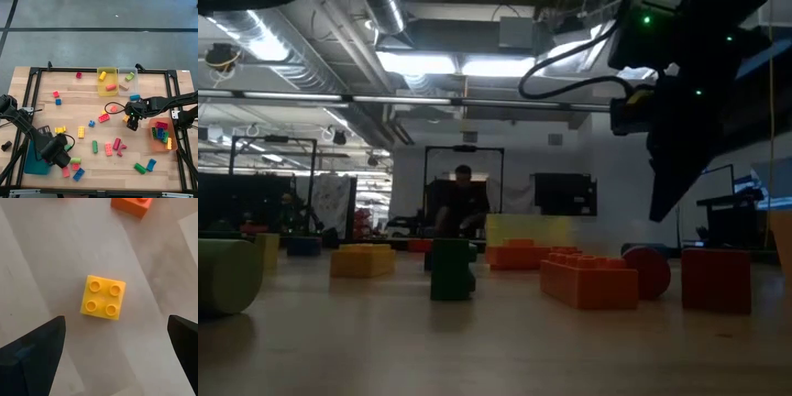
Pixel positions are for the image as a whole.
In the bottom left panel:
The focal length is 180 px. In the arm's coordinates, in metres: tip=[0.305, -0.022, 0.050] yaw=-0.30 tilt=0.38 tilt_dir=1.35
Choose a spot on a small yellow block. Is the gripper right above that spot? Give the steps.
Small yellow block: at (103, 297)
Going straight down, the gripper lands at: (114, 321)
Gap right in the picture ~ -0.009 m
Gap up in the picture ~ 0.019 m
Picture right, in the arm's axes = (cos(yaw), sin(yaw)) = (cos(-0.30), sin(-0.30)) = (0.955, -0.296)
Picture up, in the arm's axes = (-sin(yaw), cos(yaw)) = (0.296, 0.955)
Move = gap right * picture right + gap up * picture up = -0.009 * (0.955, -0.296) + 0.019 * (0.296, 0.955) = (-0.003, 0.021) m
Goal = tip + move = (0.305, -0.022) + (-0.003, 0.021) = (0.302, -0.001) m
Length of the move = sqrt((-0.003)**2 + 0.021**2) = 0.021 m
Lined up (within 0.02 m)? 0.021 >= 0.02, so no
